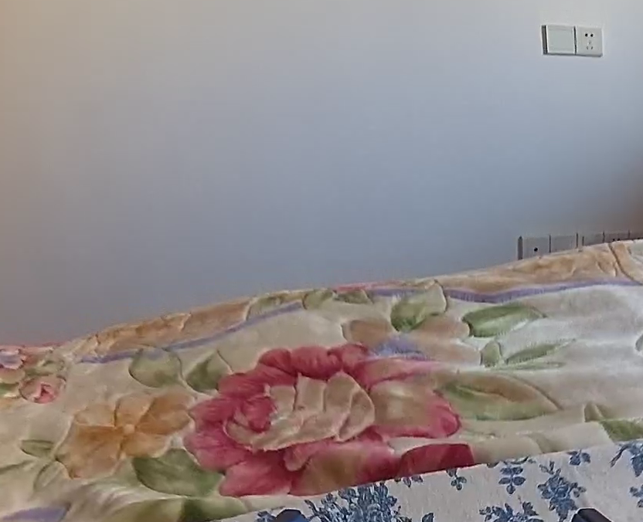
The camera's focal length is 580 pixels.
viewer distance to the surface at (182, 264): 1.6 metres.
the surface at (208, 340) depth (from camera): 0.7 metres.
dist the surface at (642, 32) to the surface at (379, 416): 1.5 metres.
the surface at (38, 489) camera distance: 0.5 metres.
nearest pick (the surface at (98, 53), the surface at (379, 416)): The surface at (379, 416).
